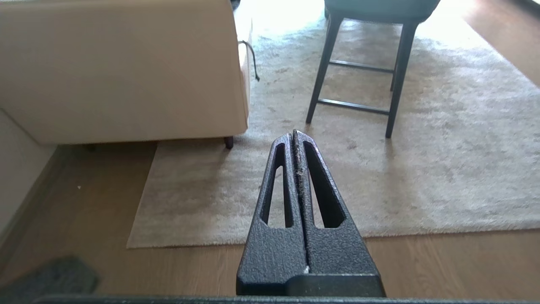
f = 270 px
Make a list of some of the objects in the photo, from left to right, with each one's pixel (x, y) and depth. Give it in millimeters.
- dark gray fuzzy object: [70, 275], 906 mm
- beige sofa: [71, 71], 839 mm
- beige rug: [463, 153], 1171 mm

